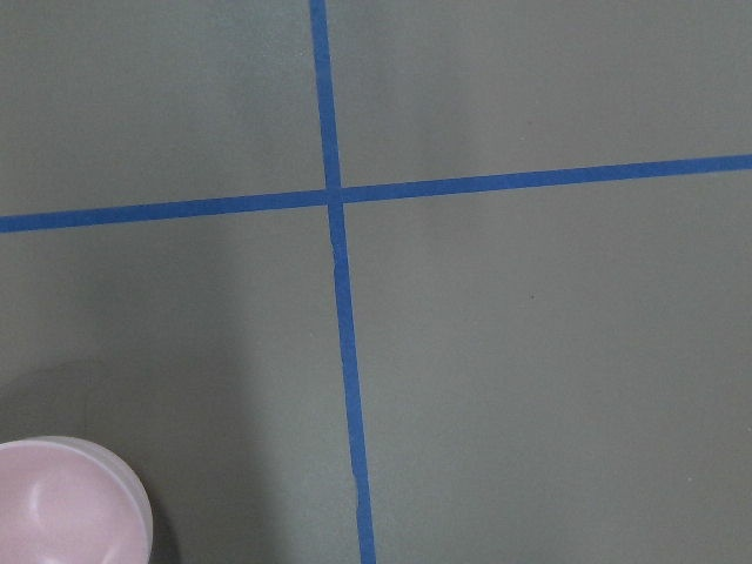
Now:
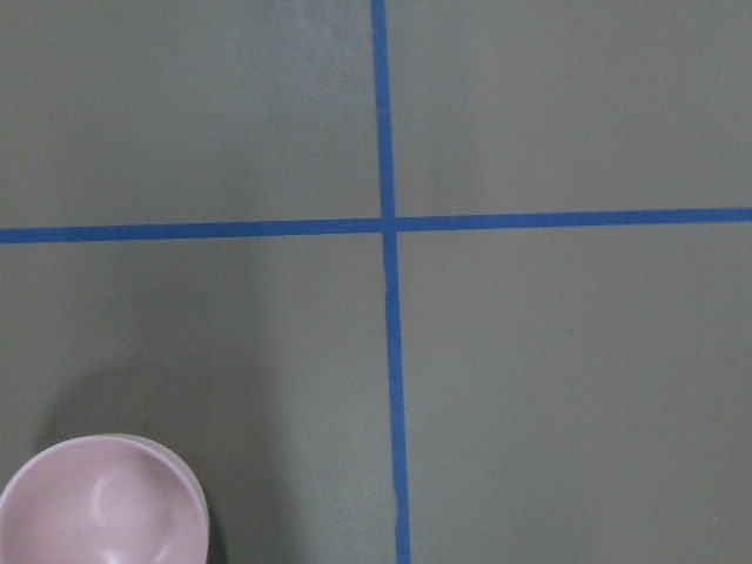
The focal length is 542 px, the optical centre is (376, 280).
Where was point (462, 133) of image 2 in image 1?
[408, 95]
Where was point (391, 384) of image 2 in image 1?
[345, 365]
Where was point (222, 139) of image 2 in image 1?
[149, 110]
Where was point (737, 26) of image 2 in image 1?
out of view
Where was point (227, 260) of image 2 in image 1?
[161, 241]
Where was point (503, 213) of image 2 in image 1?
[455, 179]
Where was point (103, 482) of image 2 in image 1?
[41, 484]
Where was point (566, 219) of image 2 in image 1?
[522, 182]
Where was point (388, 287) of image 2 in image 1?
[337, 262]
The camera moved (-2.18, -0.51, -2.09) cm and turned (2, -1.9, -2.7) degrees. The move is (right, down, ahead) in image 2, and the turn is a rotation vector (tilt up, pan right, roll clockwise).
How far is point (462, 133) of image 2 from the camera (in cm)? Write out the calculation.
Same point in image 1: (408, 95)
Lens distortion: small
Corrected for the turn = (408, 95) rotated by (-2, 1.9, 2.7) degrees = (434, 118)
Shift in x = 434 − 462 = -28 px
Pixels from centre = 434 − 376 = 58 px
Depth = (focal length × move right − pixels from centre × move ahead) / shift = (542 × (-2.18) − 58 × (-2.09)) / (-28) = (-1181.56 − (-121.22)) / (-28) = -1060.34 / (-28) = 37.9 cm
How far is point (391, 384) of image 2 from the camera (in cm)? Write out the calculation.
Same point in image 1: (345, 365)
Lens distortion: small
Corrected for the turn = (345, 365) rotated by (-2, 1.9, 2.7) degrees = (358, 383)
Shift in x = 358 − 391 = -33 px
Pixels from centre = 358 − 376 = -18 px
Depth = (focal length × move right − pixels from centre × move ahead) / shift = (542 × (-2.18) − (-18) × (-2.09)) / (-33) = (-1181.56 − 37.62) / (-33) = -1219.18 / (-33) = 36.9 cm
